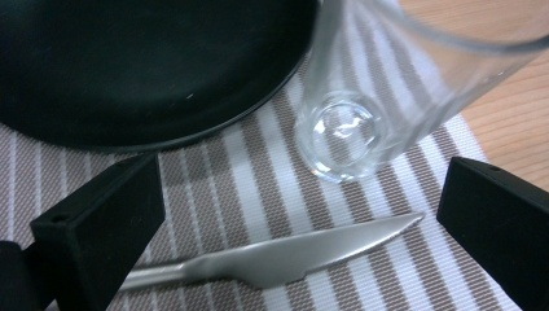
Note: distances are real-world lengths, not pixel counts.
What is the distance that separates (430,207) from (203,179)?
0.13 m

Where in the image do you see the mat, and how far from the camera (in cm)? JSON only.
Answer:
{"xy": [220, 188], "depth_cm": 15.5}

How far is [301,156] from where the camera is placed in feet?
0.54

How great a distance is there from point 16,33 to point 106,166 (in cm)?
10.2

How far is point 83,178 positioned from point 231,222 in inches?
3.34

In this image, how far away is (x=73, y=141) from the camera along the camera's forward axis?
0.437 ft

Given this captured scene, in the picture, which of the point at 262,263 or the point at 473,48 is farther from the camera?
the point at 473,48

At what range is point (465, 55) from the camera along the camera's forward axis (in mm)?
197

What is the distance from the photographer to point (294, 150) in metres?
0.17

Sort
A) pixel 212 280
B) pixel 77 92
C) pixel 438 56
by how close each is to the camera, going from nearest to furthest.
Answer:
pixel 212 280
pixel 77 92
pixel 438 56

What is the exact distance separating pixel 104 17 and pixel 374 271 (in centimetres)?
22.5

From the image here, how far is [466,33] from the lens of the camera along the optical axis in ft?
0.68

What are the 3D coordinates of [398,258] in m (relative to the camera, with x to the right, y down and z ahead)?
(0.066, 0.054, 0.147)

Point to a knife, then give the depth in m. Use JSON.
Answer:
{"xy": [272, 255], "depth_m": 0.140}

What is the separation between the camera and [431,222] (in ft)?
0.51

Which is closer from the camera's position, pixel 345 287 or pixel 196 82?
pixel 345 287

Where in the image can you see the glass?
(361, 110)

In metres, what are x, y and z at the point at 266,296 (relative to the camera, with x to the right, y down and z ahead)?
(-0.003, 0.069, 0.137)

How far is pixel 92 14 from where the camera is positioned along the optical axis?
18.2 cm

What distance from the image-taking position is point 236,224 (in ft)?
0.49
